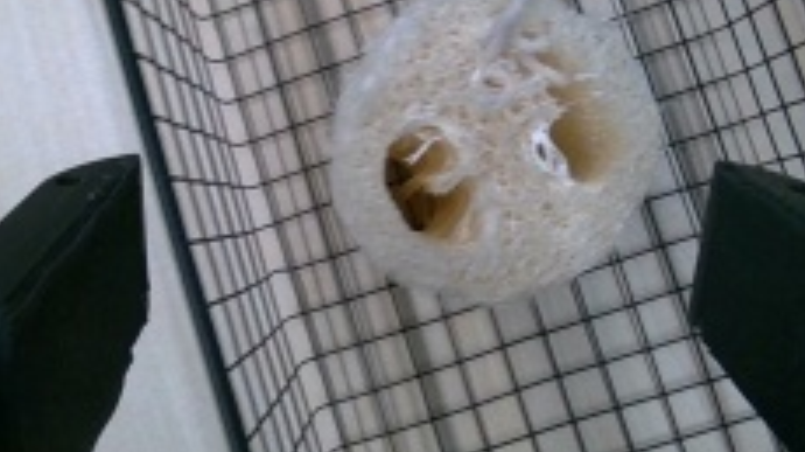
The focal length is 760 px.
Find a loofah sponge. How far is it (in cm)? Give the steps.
Location: (498, 124)
Edges: (406, 284), (570, 10)
Span in pixels = sqrt((570 - 406)^2 + (284 - 10)^2) = 319 px
Physical span: about 5.9 cm
Distance = focal length * physical span / span in pixels = 760 * 5.9 / 319 = 14.1 cm
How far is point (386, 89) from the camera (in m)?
0.14
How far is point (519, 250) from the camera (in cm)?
14.4
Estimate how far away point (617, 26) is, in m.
0.22
